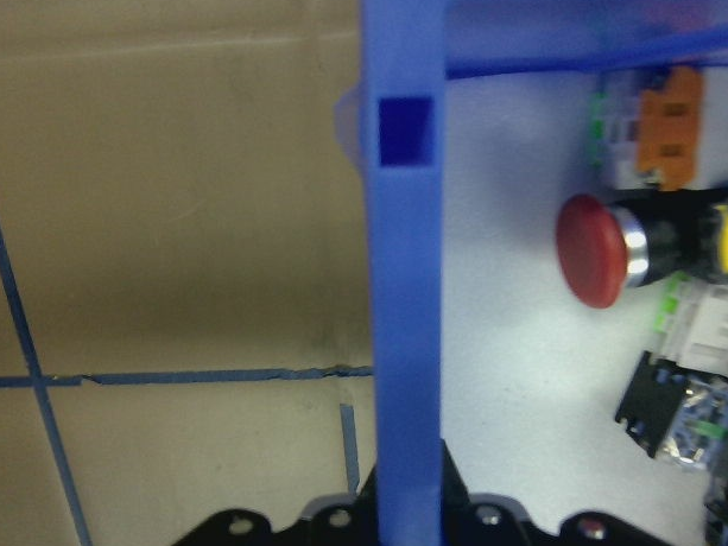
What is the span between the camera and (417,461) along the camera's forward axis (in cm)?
10.4

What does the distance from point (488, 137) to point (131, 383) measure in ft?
1.066

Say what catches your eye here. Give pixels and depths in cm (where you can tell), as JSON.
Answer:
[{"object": "red button", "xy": [596, 249]}, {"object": "bin wall", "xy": [403, 300], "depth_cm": 9.5}]

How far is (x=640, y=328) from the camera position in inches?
11.96

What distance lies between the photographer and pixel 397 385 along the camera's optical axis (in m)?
0.100

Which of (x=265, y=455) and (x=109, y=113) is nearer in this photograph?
(x=109, y=113)

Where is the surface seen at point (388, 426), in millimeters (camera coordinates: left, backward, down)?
(-5, -102, 29)

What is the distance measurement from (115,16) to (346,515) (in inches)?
13.61

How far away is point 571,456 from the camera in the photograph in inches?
13.18

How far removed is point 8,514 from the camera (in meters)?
0.474

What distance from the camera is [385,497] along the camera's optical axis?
4.15 inches

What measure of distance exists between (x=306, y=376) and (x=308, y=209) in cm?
12.9

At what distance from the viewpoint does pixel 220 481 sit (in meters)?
0.451

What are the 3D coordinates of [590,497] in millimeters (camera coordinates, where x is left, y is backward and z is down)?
(-144, -346, 143)

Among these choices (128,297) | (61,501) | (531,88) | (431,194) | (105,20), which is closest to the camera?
(431,194)

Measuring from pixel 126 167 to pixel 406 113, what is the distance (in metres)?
0.334

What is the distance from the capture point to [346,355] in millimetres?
408
